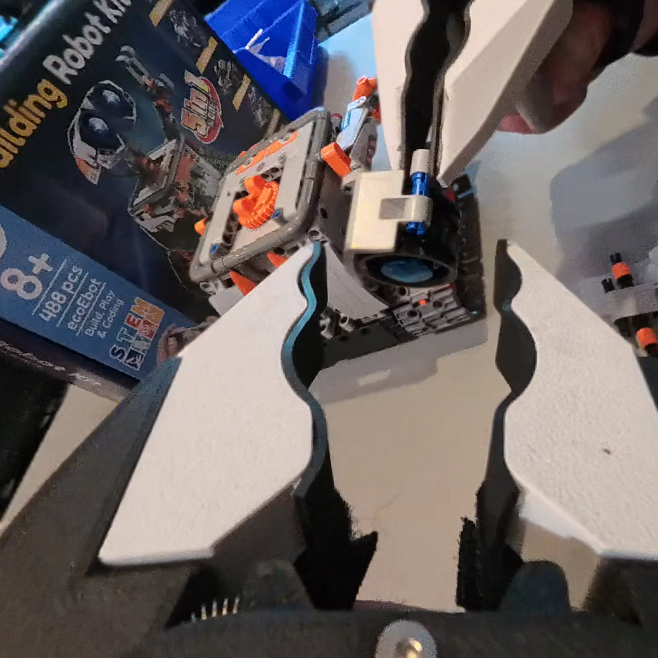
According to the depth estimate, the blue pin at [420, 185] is one hundred thirty-six millimetres from the camera.
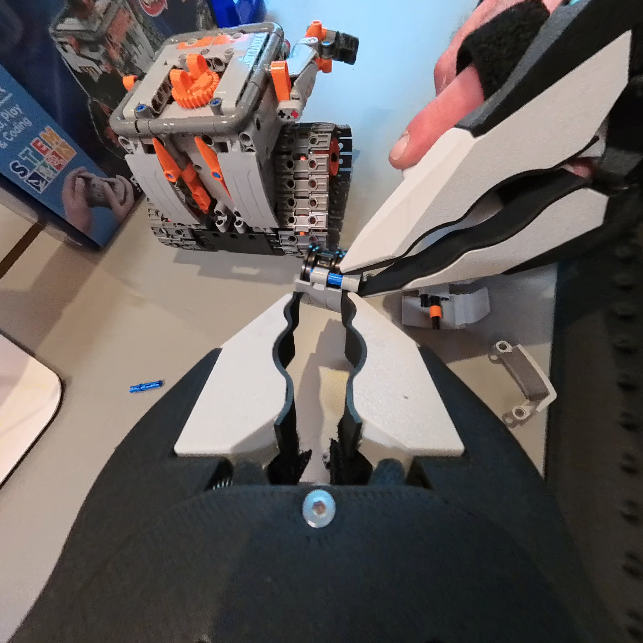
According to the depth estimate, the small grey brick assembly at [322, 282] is one hundred twenty-eight millimetres from the camera.
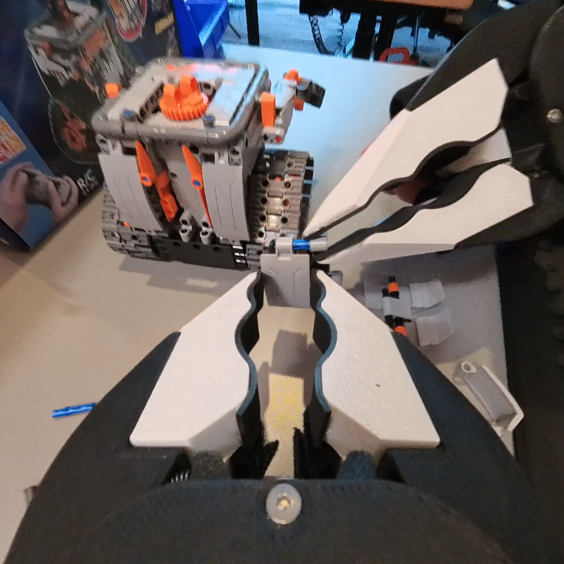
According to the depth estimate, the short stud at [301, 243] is one hundred thirty-eight millimetres from the camera.
